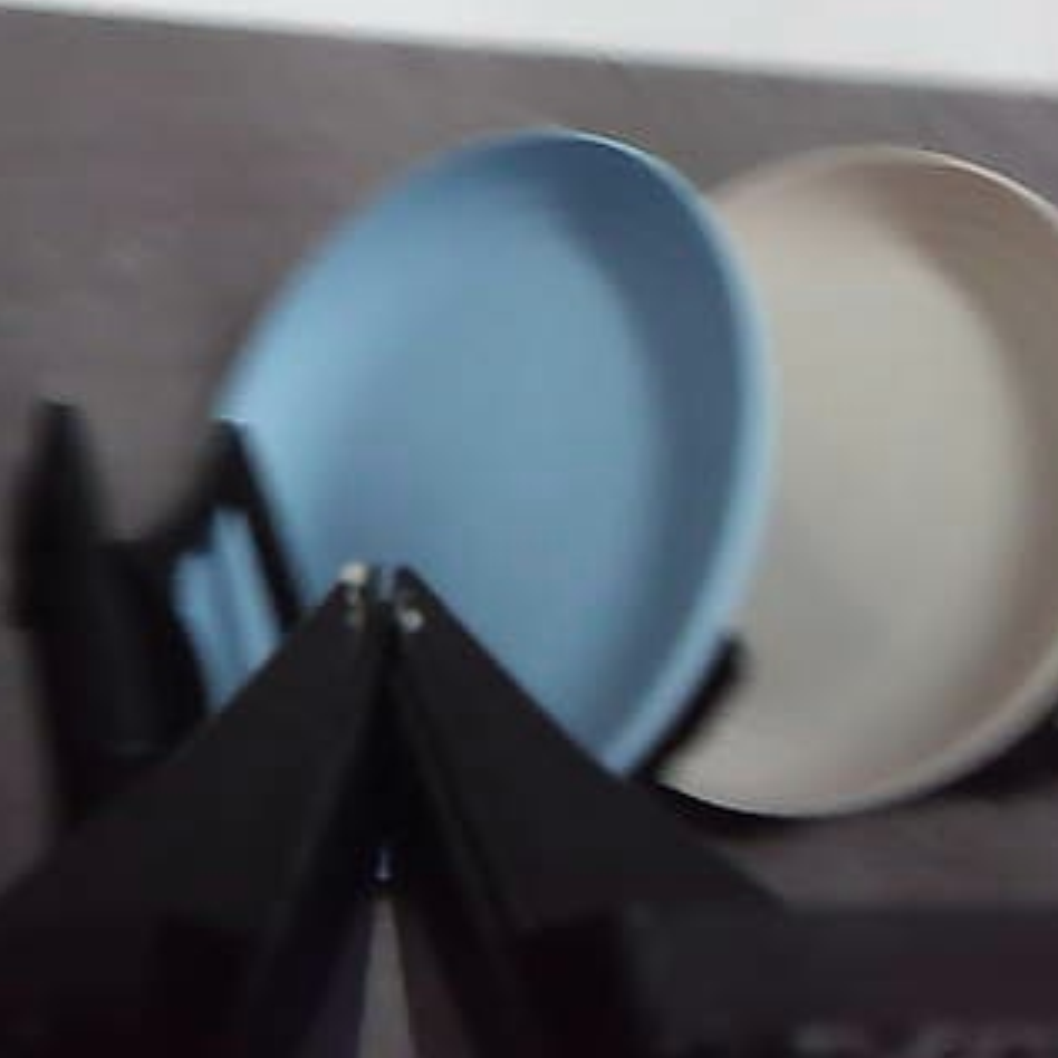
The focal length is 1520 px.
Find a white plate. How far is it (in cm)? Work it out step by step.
Location: (969, 460)
Edges: (897, 800), (950, 159)
Span in pixels = √((950 − 897)² + (800 − 159)²) = 643 px
True span ≈ 18.4 cm
Depth = focal length × true span ÷ span in pixels = 1520 × 18.4 ÷ 643 = 43.5 cm
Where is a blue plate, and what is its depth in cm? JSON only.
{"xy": [507, 393], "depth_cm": 42.8}
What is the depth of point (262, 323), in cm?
61.3
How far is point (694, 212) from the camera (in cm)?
37.9
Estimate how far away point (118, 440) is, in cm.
53.5
